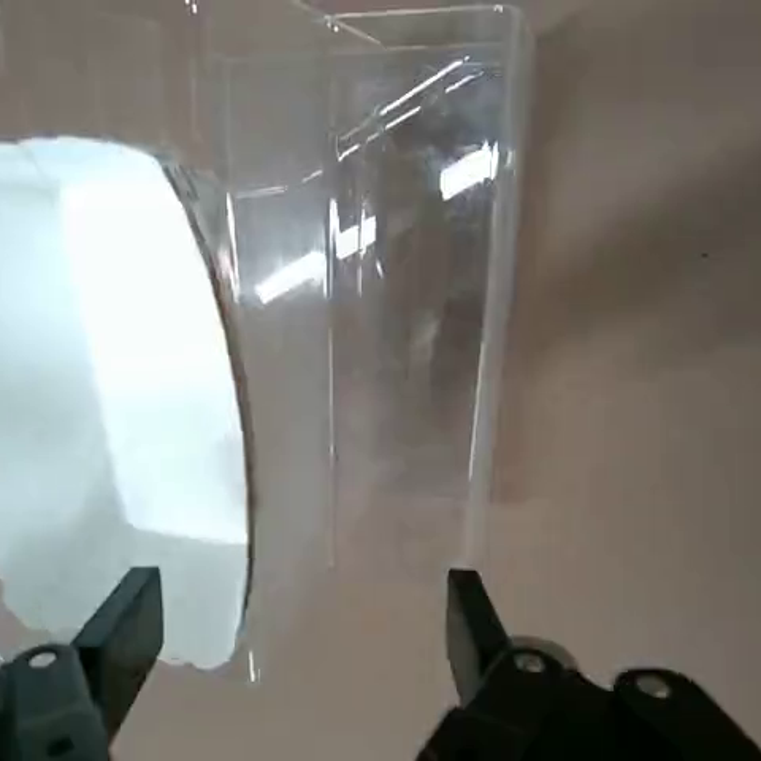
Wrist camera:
(1) In gripper-forward terms, how far away is the holder at (x=68, y=397) from the tips? I need it in cm. Answer in a sentence.
Solution: The fingertips would come level with the holder at (x=68, y=397) after a forward move of 7.7 centimetres.
(2) Sideways and up-down adjustment to point the claw at the holder at (x=68, y=397)? I need it in cm. Answer in a sentence.
Solution: The gripper is lined up with the holder at (x=68, y=397) once it moves 9.4 centimetres to the left and 3.8 centimetres up.
